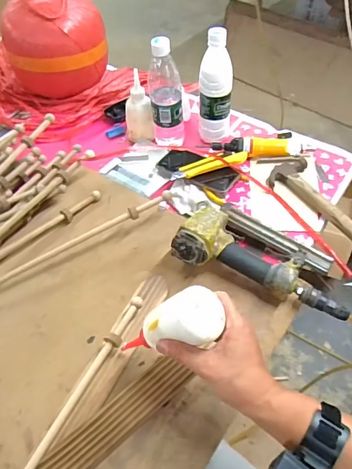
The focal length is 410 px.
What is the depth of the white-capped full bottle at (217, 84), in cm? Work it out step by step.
Edges: (216, 26), (215, 142)
Real size ≈ 22.6 cm
Apparent size = √((216 - 215)² + (142 - 26)²) = 116 px
Depth = focal length × real size / apparent size = 410 × 22.6 / 116 = 79.9 cm
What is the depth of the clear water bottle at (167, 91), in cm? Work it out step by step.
Edges: (162, 36), (169, 145)
Real size ≈ 21.7 cm
Apparent size = √((169 - 162)² + (145 - 36)²) = 109 px
Depth = focal length × real size / apparent size = 410 × 21.7 / 109 = 81.6 cm
